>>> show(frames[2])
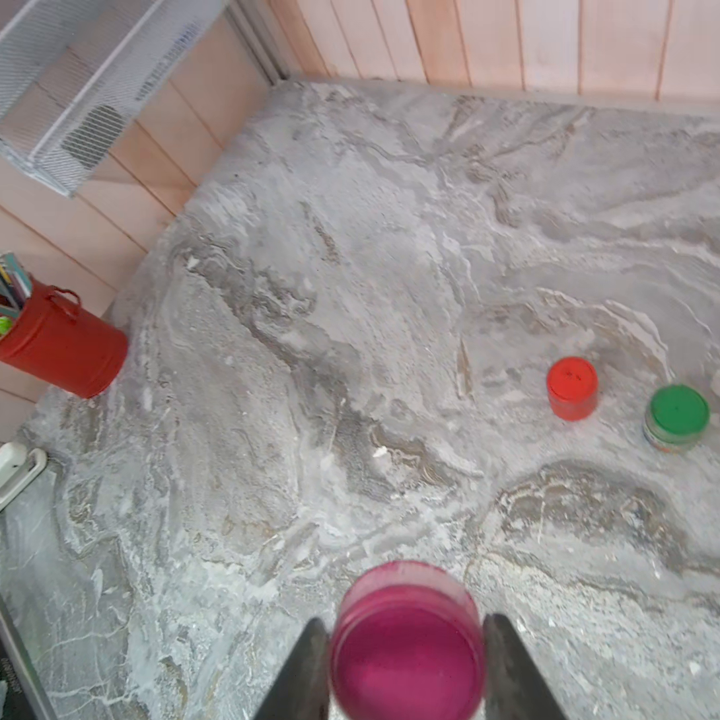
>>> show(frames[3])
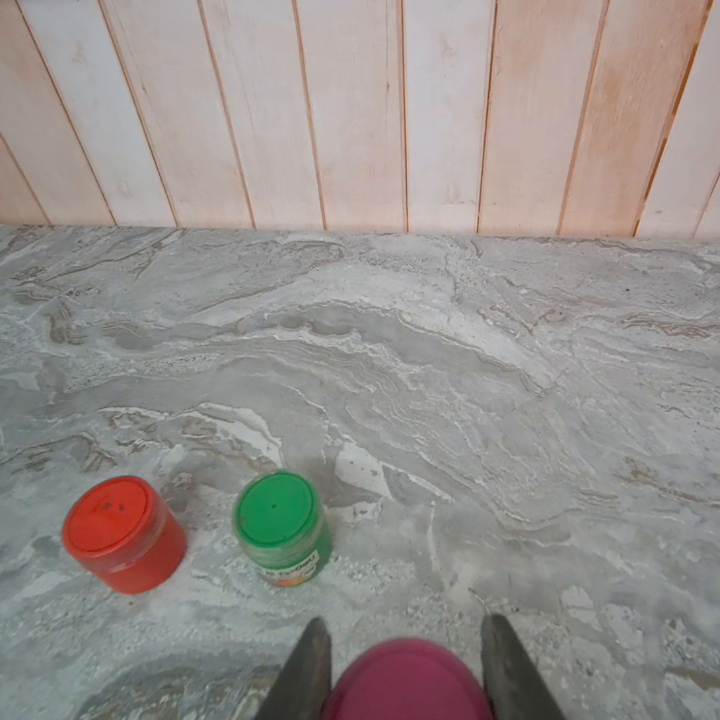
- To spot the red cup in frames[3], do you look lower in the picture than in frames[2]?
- yes
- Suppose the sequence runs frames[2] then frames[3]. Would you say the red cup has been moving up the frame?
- no
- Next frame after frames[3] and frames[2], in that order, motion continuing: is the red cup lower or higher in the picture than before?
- higher
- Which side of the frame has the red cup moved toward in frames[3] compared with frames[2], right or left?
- left
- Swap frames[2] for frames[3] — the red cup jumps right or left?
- left
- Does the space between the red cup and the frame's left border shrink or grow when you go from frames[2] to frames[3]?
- shrink
